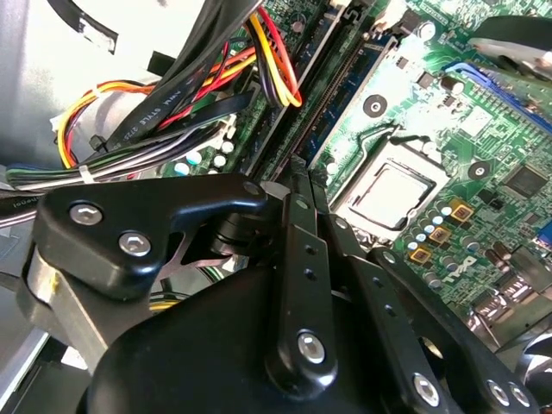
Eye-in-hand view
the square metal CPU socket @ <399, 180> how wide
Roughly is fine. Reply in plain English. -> 0.05 m
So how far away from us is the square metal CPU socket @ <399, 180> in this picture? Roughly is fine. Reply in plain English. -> That's 0.19 m.
